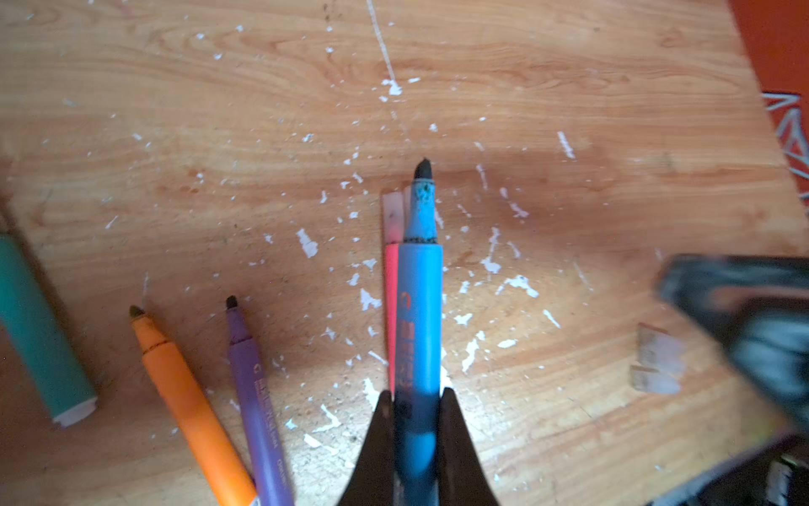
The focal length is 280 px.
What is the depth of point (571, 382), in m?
0.230
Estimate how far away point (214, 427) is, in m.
0.155
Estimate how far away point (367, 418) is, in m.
0.184
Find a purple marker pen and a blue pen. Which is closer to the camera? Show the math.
Purple marker pen: pixel (271, 473), depth ≈ 15.6 cm
Blue pen: pixel (417, 397), depth ≈ 8.4 cm
Depths: 8.4 < 15.6
Closer: blue pen
